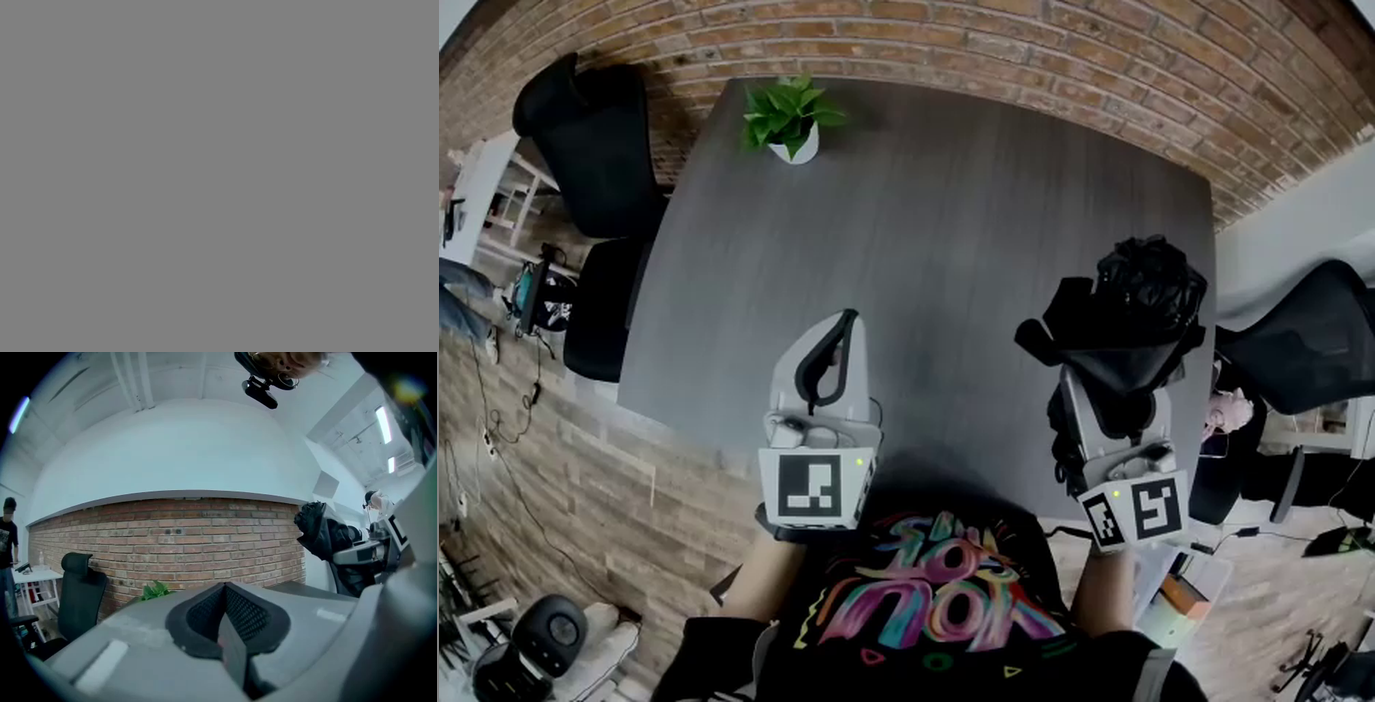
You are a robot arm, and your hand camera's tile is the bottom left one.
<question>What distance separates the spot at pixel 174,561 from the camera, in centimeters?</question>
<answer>60 cm.</answer>
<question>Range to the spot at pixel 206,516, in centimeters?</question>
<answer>69 cm.</answer>
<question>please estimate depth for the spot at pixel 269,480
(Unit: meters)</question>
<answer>0.67 m.</answer>
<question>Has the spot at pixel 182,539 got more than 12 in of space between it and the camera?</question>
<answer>Yes.</answer>
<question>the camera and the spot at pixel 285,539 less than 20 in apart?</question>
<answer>No.</answer>
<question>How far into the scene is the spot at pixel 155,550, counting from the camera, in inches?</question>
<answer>23 in.</answer>
